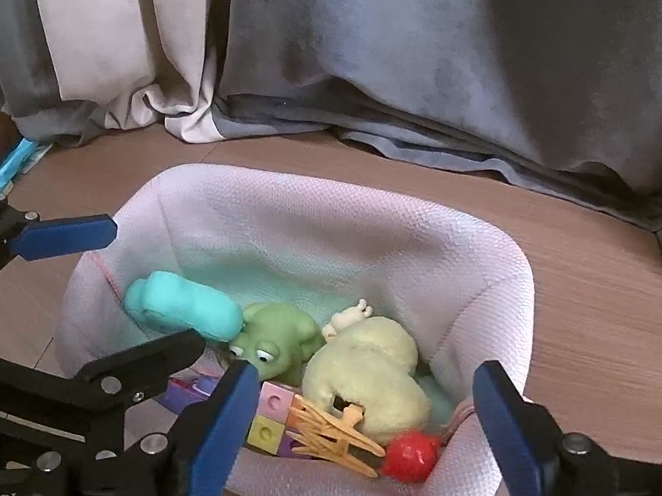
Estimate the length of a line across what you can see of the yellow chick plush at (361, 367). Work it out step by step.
Actual size ≈ 5.8 cm
Endpoints: (324, 345), (431, 408)
Apparent size = √((431 − 324)² + (408 − 345)²) = 124 px
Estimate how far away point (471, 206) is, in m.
0.36
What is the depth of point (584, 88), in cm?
26.3
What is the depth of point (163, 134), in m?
0.47
